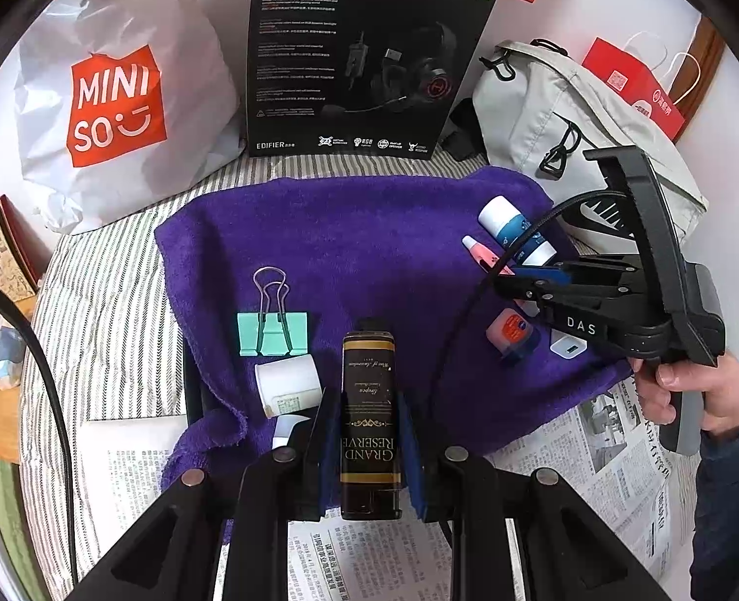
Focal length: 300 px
When the purple towel near (354,234) and the spot at pixel (489,109) are compared by distance to the camera, the closer is the purple towel near (354,234).
From the viewpoint of this photo, the spot at pixel (585,125) is 22.1 cm away.
Comparing how far the spot at pixel (580,287) and the spot at pixel (586,230) are from the camera, the farther is the spot at pixel (586,230).
The spot at pixel (284,459) and the purple towel near (354,234) are 18.9 cm apart.
The range from the camera to the spot at pixel (175,134) is 17.1 cm.
Measured from the camera, the spot at pixel (168,173) is 20.1 cm away.
In this image, the depth of the spot at pixel (284,459) is roughly 7.3 cm.
